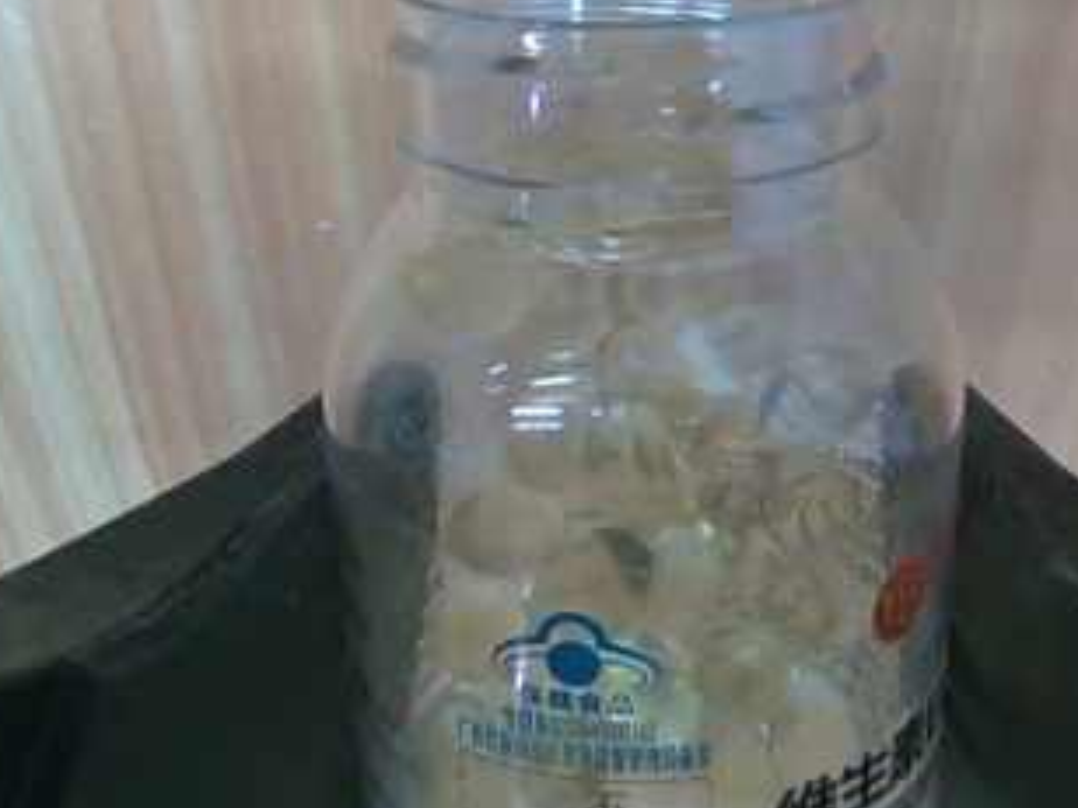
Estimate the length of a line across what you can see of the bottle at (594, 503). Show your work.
Actual size ≈ 4.7 cm
Edge pixels: (337, 503), (953, 503)
Size in pixels = 953 − 337 = 616 px
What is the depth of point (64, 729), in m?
0.065
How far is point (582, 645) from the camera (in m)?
0.091
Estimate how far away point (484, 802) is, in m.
0.095
